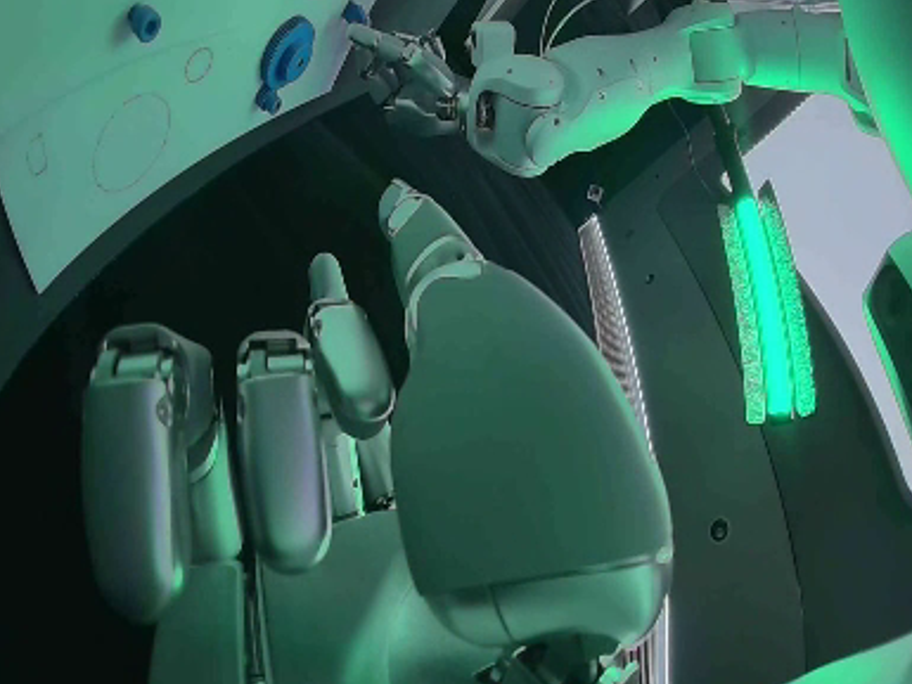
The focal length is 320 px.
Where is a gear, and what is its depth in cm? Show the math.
Pixel: (292, 50)
Edge pixels: (270, 89), (305, 19)
Apparent span = sqrt((305 - 270)^2 + (89 - 19)^2) = 78 px
True span: about 6.0 cm
Distance from the camera = focal length * true span / apparent span = 320 * 6.0 / 78 = 24.6 cm
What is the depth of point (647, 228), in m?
2.047
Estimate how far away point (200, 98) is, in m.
0.190
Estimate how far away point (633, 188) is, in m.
2.420
